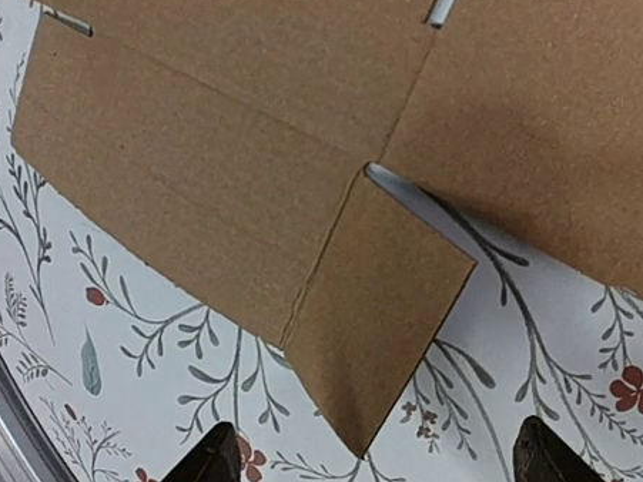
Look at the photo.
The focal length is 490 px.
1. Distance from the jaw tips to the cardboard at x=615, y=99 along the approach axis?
3.6 cm.
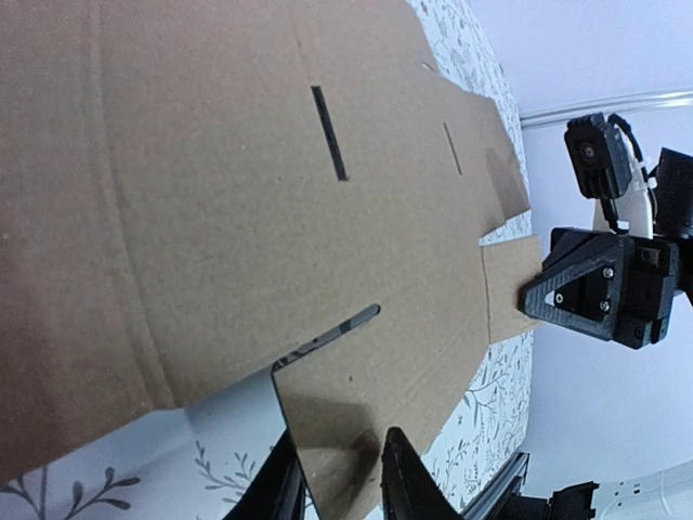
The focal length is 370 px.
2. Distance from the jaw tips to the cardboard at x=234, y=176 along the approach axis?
2.3 cm.
